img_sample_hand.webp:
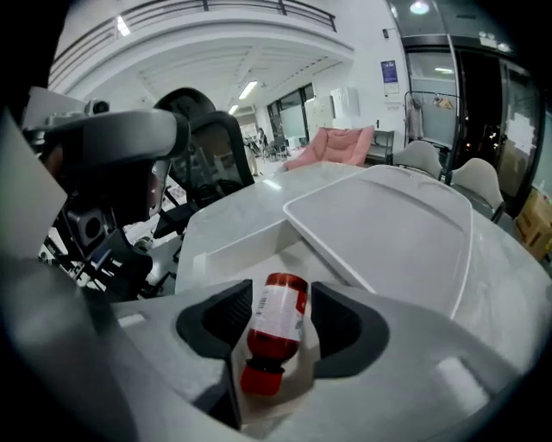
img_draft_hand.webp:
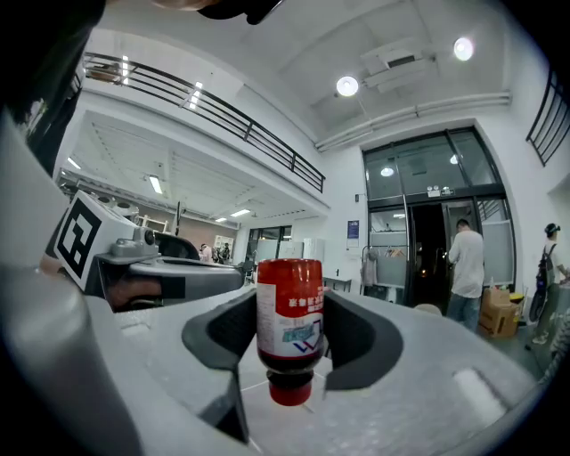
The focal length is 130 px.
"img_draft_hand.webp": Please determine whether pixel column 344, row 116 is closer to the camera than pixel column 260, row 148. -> No
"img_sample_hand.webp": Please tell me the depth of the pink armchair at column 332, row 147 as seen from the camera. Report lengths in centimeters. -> 121.0 cm
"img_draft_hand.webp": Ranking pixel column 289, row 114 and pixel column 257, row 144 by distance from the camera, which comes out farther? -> Pixel column 289, row 114
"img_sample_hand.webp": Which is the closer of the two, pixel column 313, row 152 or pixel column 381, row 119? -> Pixel column 313, row 152
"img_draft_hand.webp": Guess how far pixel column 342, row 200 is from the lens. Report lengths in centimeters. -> 355.0 cm
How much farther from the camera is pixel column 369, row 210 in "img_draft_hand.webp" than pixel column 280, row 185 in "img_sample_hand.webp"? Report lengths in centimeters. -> 275.2 cm
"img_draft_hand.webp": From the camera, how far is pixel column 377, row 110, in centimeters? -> 291.6 cm
